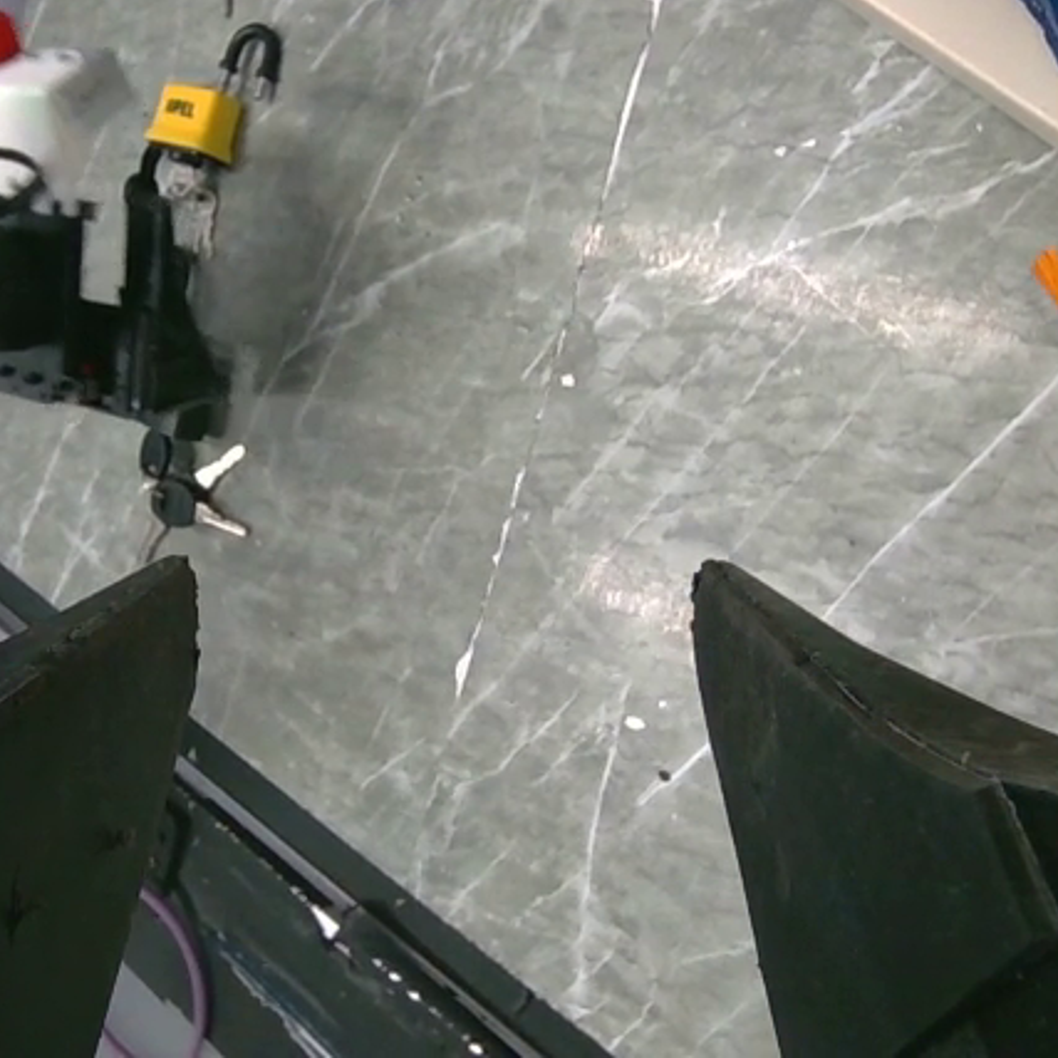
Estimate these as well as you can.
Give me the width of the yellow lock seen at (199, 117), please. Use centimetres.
4.6 centimetres wide.
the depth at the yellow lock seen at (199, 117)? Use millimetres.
Looks like 521 millimetres.
